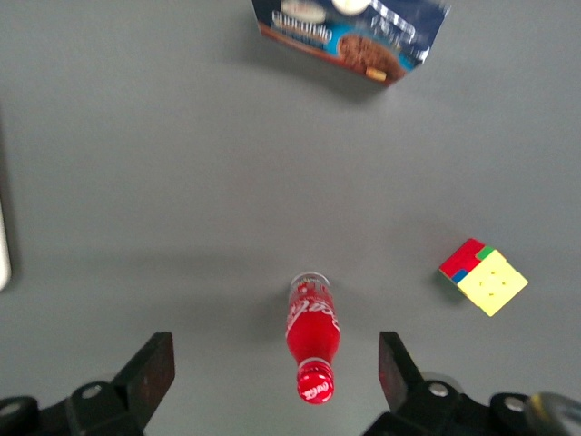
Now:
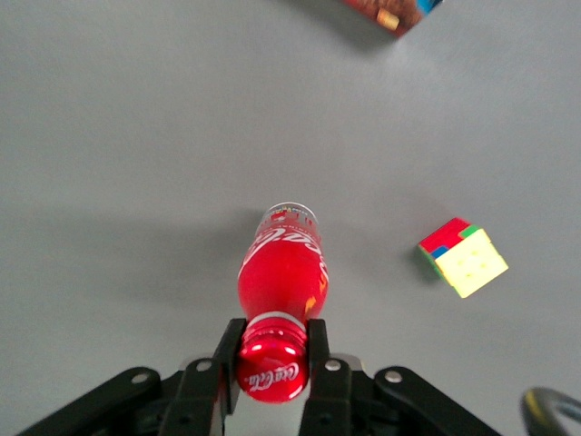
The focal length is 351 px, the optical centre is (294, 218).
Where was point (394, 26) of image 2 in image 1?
[383, 78]
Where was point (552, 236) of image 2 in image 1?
[568, 242]
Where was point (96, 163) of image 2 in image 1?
[133, 239]
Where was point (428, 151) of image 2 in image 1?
[433, 181]
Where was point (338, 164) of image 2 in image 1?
[351, 207]
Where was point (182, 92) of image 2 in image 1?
[201, 165]
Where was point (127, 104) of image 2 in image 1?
[153, 183]
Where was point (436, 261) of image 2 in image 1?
[458, 285]
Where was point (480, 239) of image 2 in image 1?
[496, 259]
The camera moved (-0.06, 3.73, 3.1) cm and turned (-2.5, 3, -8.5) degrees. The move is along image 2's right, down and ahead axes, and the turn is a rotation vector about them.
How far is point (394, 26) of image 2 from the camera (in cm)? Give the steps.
In image 1: (383, 78)
Lens distortion: small
With the camera's turn undone = (383, 78) rotated by (2.5, -3, 8.5) degrees = (386, 76)
Disparity in y = 76 − 26 = 50 px
Pixels from centre = 76 − 218 = -142 px
Depth = (focal length × move down − pixels from centre × move ahead) ÷ disparity = (351 × 3.73 − (-142) × 3.1) ÷ 50 = (1309.23 − (-440.2)) ÷ 50 = 1749.43 ÷ 50 = 35.0 cm
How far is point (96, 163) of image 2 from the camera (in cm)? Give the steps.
In image 1: (133, 239)
Lens distortion: small
With the camera's turn undone = (133, 239) rotated by (2.5, -3, 8.5) degrees = (110, 198)
Disparity in y = 198 − 163 = 35 px
Pixels from centre = 198 − 218 = -20 px
Depth = (focal length × move down − pixels from centre × move ahead) ÷ disparity = (351 × 3.73 − (-20) × 3.1) ÷ 35 = (1309.23 − (-62)) ÷ 35 = 1371.23 ÷ 35 = 39.2 cm
